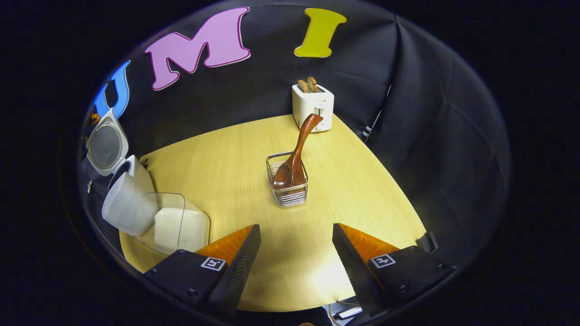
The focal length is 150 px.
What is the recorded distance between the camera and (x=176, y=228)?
23.4 centimetres

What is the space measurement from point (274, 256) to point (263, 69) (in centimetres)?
63.5

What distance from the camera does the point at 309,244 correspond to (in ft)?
0.872

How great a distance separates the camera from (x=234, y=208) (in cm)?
33.5

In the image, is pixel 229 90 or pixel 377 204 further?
pixel 229 90

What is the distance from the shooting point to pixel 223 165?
0.446 metres

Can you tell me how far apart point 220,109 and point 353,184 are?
57.2 cm

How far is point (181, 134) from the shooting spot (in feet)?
1.709

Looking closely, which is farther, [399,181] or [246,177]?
[399,181]

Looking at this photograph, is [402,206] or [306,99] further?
[306,99]

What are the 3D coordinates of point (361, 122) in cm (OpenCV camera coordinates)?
(38.1, -26.8, 68.0)

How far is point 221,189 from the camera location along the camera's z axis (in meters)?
0.379

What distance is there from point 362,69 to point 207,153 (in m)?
0.763

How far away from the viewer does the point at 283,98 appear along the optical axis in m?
0.564

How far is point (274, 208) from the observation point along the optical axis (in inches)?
13.12

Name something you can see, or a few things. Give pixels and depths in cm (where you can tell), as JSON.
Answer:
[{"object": "wire chopstick holder", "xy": [289, 191]}, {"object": "toaster", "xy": [313, 106], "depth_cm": 43.4}]

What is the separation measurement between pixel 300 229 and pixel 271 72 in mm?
578

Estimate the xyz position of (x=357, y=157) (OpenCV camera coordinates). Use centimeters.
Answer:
(21.6, -3.4, 43.3)
